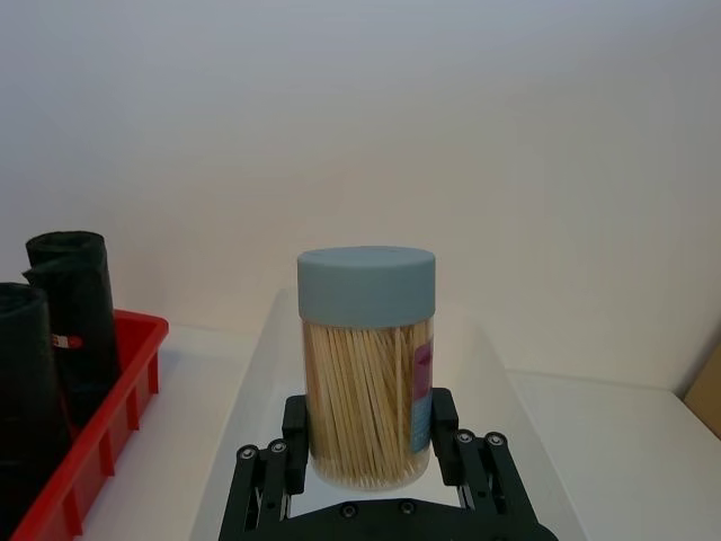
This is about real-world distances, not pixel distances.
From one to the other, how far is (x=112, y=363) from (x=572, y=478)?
16.11 inches

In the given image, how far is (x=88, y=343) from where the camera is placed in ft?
1.080

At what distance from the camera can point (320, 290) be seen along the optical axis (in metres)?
0.138

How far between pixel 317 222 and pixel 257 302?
0.390ft

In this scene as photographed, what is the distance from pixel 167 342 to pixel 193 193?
0.546 ft

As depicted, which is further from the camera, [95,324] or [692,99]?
[692,99]

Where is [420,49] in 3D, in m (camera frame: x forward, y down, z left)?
(0.392, -0.198, -0.055)

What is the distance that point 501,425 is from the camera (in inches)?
12.95

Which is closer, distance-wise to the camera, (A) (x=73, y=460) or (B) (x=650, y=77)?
(A) (x=73, y=460)

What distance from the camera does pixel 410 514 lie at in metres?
0.110

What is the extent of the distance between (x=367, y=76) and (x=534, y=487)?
1.154ft

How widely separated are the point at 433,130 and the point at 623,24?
0.184 m

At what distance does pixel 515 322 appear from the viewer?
0.510 m

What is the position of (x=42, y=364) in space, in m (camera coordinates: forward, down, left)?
(0.253, 0.054, 0.182)

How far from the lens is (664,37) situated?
38.7 centimetres

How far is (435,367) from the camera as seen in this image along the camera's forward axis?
43.7 cm

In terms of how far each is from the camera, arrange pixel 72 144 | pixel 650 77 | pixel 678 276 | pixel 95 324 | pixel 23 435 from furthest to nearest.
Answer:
pixel 678 276 > pixel 72 144 > pixel 650 77 > pixel 95 324 > pixel 23 435

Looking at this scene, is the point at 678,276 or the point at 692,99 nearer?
the point at 692,99

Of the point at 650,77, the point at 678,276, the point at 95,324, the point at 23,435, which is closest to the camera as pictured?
the point at 23,435

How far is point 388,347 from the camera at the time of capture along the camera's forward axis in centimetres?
13.7

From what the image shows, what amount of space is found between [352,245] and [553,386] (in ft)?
0.954

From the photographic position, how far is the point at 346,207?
0.454m

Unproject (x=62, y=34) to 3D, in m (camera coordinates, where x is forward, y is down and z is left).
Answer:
(0.387, -0.209, 0.261)
